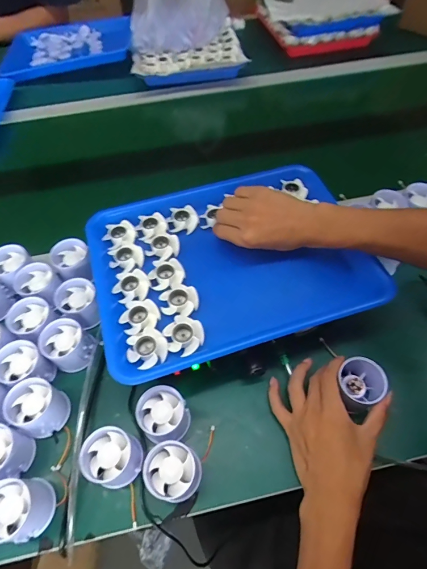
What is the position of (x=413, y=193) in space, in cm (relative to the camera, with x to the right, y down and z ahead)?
(31.4, -14.3, 53.9)

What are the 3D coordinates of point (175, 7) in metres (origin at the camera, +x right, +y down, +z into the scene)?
(-0.090, -0.652, 0.807)

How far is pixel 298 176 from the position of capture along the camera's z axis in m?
0.505

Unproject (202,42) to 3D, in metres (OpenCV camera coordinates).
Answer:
(-0.026, -0.599, 0.846)

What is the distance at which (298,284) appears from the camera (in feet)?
1.493

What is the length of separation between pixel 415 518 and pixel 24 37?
1.387 m

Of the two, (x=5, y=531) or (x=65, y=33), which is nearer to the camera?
(x=5, y=531)

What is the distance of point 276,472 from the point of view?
380mm

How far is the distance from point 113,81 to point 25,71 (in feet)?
0.747

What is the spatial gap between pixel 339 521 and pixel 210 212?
378mm

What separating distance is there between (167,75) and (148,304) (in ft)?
2.231

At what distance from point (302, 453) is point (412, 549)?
0.251 metres

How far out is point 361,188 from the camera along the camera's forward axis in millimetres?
1099

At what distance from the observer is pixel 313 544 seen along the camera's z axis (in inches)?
12.61

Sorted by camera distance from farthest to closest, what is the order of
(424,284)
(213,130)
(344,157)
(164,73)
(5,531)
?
(213,130) > (344,157) > (164,73) > (424,284) > (5,531)

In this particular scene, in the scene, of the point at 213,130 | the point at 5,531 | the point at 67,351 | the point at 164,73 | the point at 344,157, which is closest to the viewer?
the point at 5,531

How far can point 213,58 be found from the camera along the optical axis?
82.3cm

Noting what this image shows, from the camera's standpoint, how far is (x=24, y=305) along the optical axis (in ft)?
1.465

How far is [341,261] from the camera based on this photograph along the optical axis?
0.416 m

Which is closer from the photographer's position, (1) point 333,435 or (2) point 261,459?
(1) point 333,435

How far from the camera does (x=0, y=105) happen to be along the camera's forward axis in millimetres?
786

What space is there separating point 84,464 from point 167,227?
302mm

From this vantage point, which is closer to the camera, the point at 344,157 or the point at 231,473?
the point at 231,473
